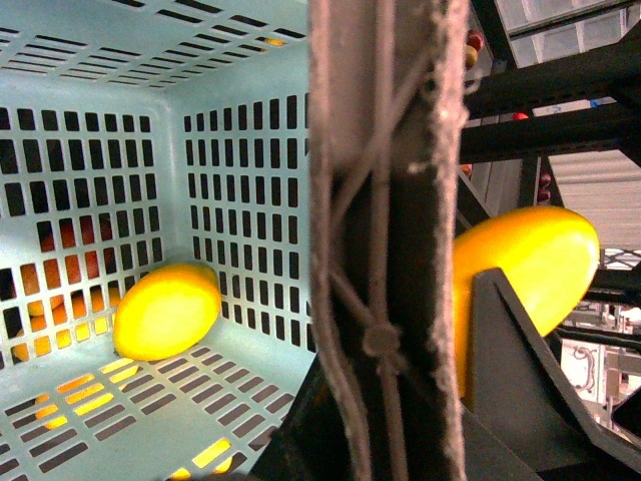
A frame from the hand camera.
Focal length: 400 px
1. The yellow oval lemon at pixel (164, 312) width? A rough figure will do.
Probably around 8cm.
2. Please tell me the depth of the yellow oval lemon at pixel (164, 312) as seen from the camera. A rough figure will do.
About 30cm from the camera.
